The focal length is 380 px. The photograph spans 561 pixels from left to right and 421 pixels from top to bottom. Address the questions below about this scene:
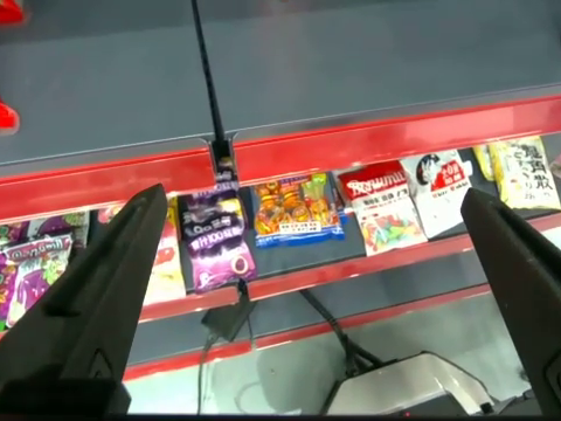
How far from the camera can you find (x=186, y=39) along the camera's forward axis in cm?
35.3

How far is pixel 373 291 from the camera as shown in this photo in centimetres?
106.2

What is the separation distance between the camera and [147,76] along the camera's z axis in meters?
0.33

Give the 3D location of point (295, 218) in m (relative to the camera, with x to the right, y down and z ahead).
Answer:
(0.027, 0.016, 0.682)

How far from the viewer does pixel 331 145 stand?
32.2cm

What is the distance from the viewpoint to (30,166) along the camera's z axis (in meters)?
0.28

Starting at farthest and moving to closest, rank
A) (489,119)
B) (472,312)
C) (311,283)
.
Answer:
(472,312) > (311,283) > (489,119)

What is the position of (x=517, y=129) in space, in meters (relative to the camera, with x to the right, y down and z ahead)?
(0.224, -0.077, 0.356)

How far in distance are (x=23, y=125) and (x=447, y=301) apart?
1.11 meters

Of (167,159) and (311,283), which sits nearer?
(167,159)

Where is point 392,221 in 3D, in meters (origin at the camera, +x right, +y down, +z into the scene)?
(0.208, 0.023, 0.703)

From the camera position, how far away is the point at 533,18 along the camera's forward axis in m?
0.39

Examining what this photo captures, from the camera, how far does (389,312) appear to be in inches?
42.11

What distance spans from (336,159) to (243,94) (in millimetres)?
97

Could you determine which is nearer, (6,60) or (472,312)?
(6,60)

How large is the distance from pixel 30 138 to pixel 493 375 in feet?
4.17

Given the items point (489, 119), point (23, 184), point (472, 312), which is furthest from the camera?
point (472, 312)

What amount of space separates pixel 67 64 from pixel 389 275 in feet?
3.13

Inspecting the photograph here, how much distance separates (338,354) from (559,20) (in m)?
0.90

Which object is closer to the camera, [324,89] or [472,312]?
[324,89]

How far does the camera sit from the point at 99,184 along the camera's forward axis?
11.69 inches

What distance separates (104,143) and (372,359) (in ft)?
3.09

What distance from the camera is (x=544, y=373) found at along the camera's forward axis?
0.288ft
